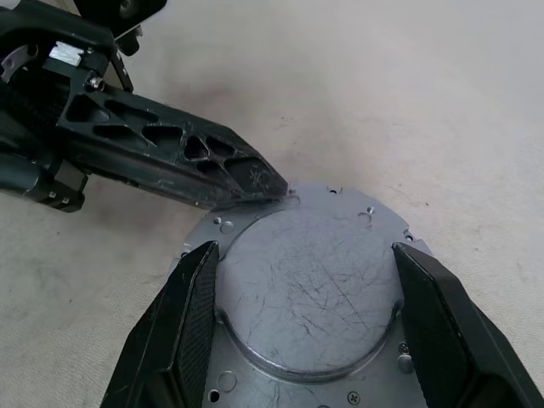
So how far away from us is the motor housing near [307, 289] in this picture?
[A] 97 millimetres
[B] 206 millimetres
[C] 438 millimetres
[D] 46 millimetres
[A]

So how far away from us is the spot at pixel [294, 382] in this picture?
[A] 85 millimetres
[B] 163 millimetres
[A]

So how far away from us is the spot at pixel [172, 146] in this picture?
[A] 103 millimetres
[B] 197 millimetres
[A]

So how far away from us is the spot at pixel [284, 68] in this picture?
[A] 233 millimetres
[B] 461 millimetres
[C] 118 millimetres
[D] 912 millimetres
[A]

So how far away from us is the spot at pixel [99, 235] in this picture?
[A] 582 millimetres
[B] 141 millimetres
[C] 69 millimetres
[D] 286 millimetres
[B]

